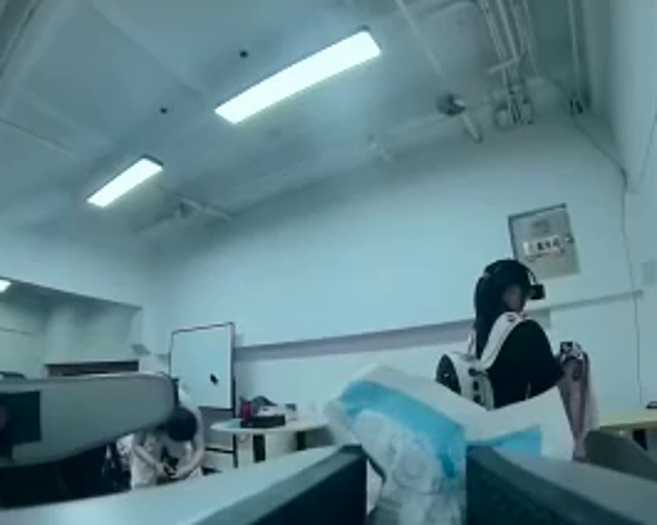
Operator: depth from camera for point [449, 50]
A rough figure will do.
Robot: Depth: 2.4 meters.
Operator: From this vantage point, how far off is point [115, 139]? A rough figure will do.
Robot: The camera is 3.8 meters from point [115, 139].
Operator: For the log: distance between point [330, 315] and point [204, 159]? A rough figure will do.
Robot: My estimate is 2.1 meters.
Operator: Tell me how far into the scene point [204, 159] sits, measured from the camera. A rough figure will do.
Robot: Point [204, 159] sits about 3.9 meters away.
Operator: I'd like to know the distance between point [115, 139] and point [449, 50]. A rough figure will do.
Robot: Straight line: 3.4 meters.
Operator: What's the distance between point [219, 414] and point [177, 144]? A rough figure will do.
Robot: ~2.9 meters
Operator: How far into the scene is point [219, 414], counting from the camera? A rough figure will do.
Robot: That's 4.0 meters.
